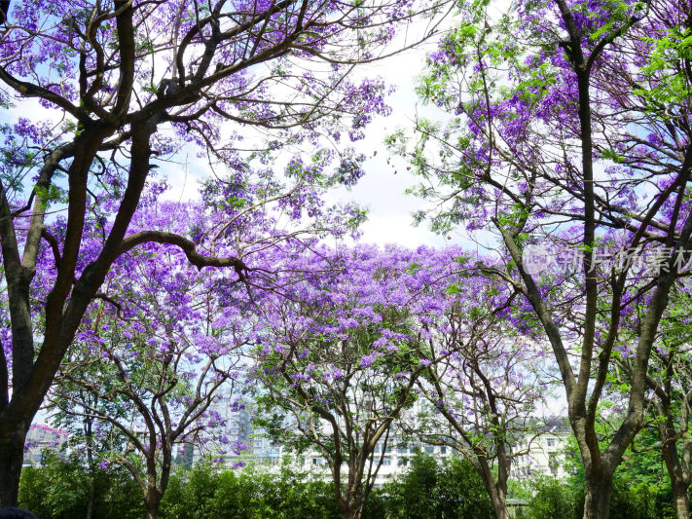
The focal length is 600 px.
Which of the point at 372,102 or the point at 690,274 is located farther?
the point at 372,102

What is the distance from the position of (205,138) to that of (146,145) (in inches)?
51.4

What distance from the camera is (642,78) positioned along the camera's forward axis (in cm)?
557

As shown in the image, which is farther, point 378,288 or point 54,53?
point 378,288

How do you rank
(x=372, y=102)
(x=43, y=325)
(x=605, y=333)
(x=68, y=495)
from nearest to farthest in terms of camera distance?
(x=372, y=102) → (x=605, y=333) → (x=43, y=325) → (x=68, y=495)

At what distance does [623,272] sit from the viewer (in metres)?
4.11

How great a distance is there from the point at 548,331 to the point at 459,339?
4.93m

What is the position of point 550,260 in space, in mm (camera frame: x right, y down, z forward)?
(2172, 11, 6398)

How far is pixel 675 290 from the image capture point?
7616 millimetres

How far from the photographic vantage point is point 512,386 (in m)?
10.9

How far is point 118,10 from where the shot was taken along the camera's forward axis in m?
3.20

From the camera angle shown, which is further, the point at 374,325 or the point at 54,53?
the point at 374,325

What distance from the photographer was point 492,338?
1019 centimetres

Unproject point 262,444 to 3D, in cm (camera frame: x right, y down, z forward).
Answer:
(-167, 369, 1204)

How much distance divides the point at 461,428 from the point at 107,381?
19.2 ft

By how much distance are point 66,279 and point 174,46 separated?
5.68 ft

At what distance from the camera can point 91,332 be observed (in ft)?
27.4

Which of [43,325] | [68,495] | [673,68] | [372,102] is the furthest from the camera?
[68,495]

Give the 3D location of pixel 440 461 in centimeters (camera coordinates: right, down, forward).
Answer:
(188, 401, 1198)

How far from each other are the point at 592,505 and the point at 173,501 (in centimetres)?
900

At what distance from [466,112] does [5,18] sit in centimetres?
377

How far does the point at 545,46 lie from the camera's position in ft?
16.7

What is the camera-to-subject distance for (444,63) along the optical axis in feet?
17.5
